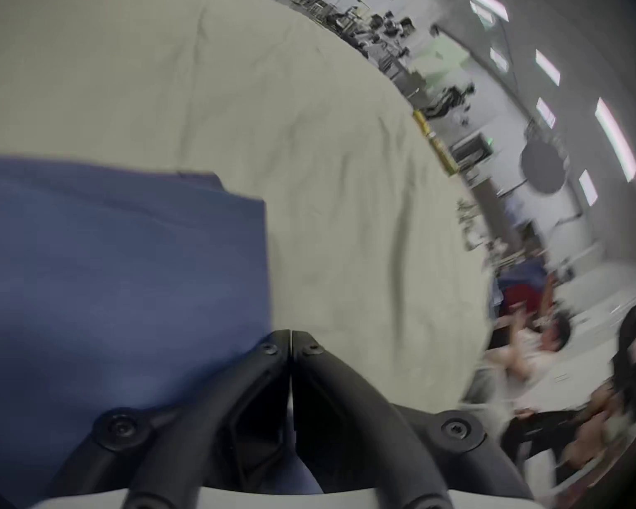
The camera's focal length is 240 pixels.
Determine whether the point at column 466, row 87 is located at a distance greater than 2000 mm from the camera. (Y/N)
Y
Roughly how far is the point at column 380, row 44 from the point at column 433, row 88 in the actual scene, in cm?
143.1 cm
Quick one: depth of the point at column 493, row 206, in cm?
275.7 cm
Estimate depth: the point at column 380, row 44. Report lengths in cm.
324.5 cm
